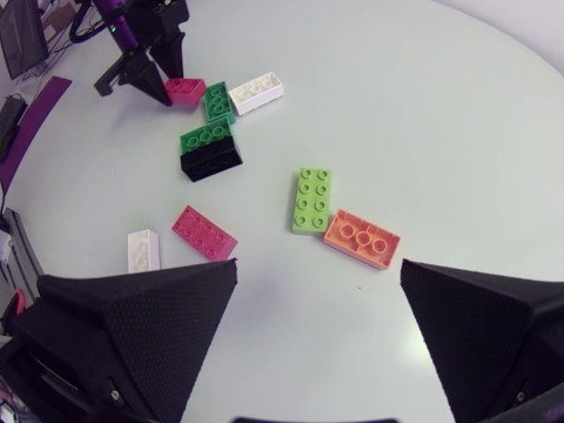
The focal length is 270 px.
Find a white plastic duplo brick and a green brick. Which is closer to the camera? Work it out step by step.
White plastic duplo brick: at (253, 94), depth ~ 30.8 cm
Green brick: at (313, 192), depth ~ 25.2 cm
Comparison: 25.2 < 30.8
Closer: green brick
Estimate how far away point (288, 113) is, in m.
0.314
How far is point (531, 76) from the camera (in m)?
0.367
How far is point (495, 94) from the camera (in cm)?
33.6
